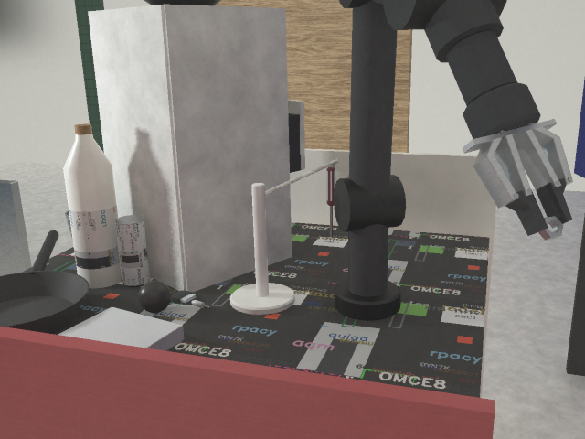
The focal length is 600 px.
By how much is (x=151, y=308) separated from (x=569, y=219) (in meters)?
0.723

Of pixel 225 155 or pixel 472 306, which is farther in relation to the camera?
pixel 225 155

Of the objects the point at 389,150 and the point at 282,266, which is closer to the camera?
the point at 389,150

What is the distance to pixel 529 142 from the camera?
1.821 ft

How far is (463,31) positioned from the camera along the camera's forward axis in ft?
1.825

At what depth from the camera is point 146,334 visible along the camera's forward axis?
3.054 ft

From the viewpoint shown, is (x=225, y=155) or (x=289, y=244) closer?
(x=225, y=155)

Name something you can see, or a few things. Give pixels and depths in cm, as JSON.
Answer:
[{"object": "plug", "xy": [183, 296], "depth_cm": 110.6}, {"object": "can", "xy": [132, 251], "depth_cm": 115.4}, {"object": "pan", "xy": [21, 297], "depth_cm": 113.4}, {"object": "screwdriver", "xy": [330, 193], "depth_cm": 107.8}]

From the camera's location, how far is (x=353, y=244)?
1010 millimetres

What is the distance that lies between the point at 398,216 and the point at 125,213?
0.583m

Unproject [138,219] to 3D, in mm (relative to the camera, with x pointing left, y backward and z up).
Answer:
(293, -1151, -1)

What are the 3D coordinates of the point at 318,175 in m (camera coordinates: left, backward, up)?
(-0.069, -1.573, 0.117)

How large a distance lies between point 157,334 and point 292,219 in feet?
2.474

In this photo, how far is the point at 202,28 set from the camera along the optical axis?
3.452 feet

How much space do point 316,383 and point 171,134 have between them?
65.2 cm

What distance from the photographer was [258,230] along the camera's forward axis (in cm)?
104.7

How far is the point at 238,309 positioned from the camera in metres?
1.056

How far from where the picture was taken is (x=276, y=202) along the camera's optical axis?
1256 millimetres
